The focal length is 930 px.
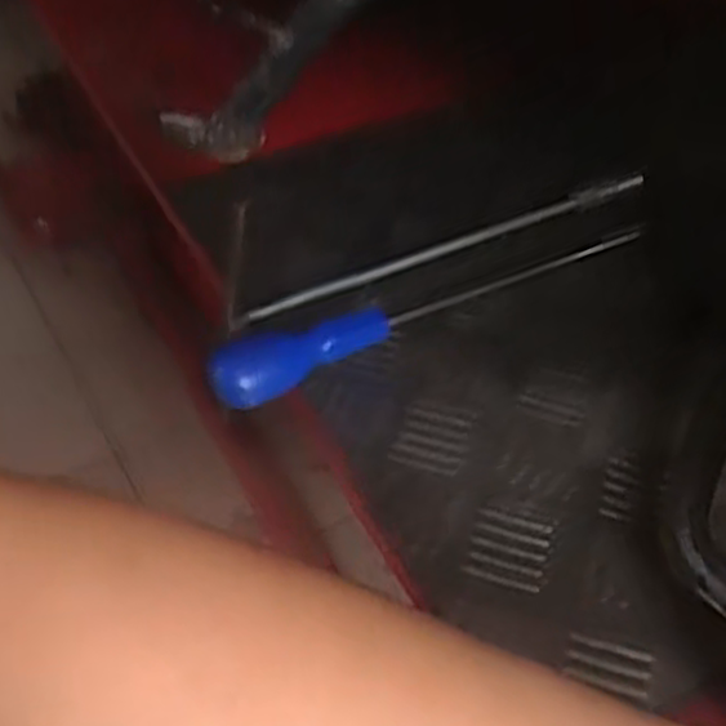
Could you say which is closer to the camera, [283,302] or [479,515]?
[479,515]

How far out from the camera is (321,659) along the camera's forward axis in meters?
0.254

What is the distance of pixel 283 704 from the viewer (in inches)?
9.64

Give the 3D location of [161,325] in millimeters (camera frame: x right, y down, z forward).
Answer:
(-243, -45, 1114)

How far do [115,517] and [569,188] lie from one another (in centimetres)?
37.6

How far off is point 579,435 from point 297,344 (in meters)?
0.142

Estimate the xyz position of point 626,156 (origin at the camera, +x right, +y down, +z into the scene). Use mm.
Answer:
(152, -120, 561)

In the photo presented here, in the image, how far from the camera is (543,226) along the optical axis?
1.787 feet

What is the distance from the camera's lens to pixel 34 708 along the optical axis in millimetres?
251

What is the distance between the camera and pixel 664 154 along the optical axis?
22.02 inches

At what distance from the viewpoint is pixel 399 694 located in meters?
0.250

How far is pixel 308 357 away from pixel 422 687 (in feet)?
0.705

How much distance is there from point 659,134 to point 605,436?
0.654 ft

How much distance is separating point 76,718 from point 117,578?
0.132 feet

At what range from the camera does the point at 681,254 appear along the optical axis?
1.736 feet

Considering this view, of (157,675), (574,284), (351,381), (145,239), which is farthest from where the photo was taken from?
(145,239)

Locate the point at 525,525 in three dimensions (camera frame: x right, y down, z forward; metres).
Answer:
(0.071, 0.071, 0.413)

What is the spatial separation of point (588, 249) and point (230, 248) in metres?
0.209

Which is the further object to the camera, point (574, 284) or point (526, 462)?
point (574, 284)

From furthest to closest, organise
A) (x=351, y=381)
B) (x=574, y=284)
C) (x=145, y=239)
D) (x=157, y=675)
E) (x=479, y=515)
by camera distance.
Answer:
(x=145, y=239) → (x=574, y=284) → (x=351, y=381) → (x=479, y=515) → (x=157, y=675)

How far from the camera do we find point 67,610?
0.811 feet

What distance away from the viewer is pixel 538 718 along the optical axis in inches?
9.88
